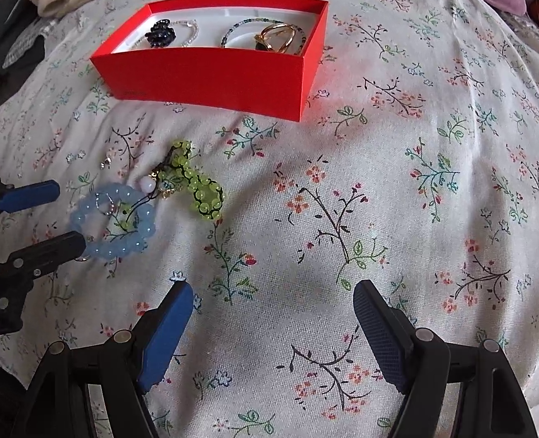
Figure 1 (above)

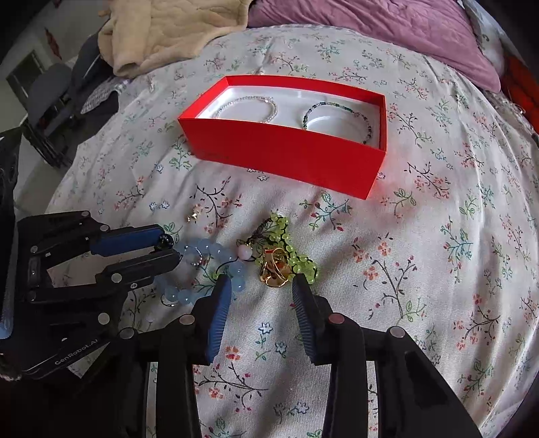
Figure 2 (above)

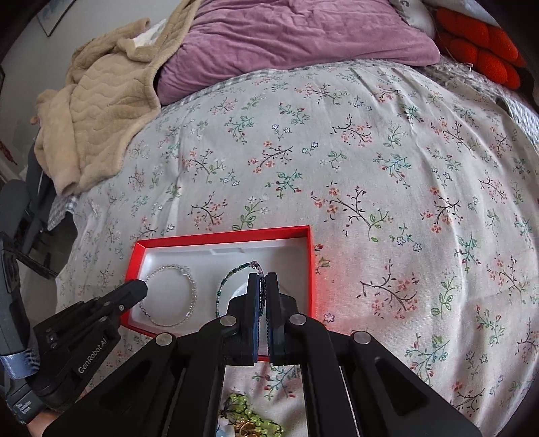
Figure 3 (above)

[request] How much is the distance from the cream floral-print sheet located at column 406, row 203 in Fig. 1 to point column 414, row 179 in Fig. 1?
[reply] approx. 1.8 cm
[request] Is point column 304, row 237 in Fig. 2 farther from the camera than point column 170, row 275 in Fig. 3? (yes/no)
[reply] no
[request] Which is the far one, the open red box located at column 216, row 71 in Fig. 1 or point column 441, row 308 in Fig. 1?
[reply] the open red box located at column 216, row 71 in Fig. 1
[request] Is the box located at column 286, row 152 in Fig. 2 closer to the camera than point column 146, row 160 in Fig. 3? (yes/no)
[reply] yes
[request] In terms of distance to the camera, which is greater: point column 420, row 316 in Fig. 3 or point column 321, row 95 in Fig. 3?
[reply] point column 321, row 95 in Fig. 3
